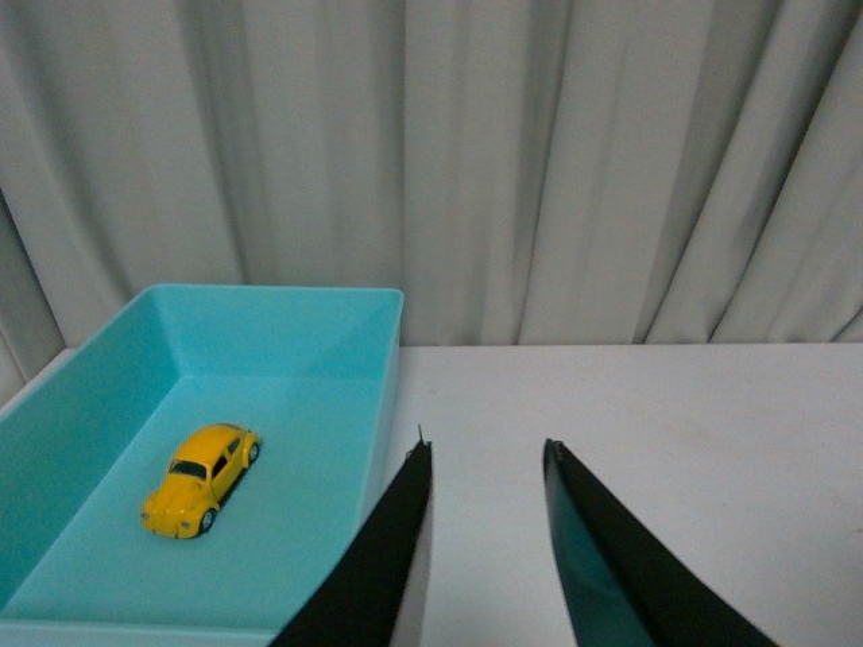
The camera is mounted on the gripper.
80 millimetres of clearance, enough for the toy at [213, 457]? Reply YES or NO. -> YES
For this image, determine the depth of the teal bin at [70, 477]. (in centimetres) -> About 40 centimetres
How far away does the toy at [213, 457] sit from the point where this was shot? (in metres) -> About 0.40 metres
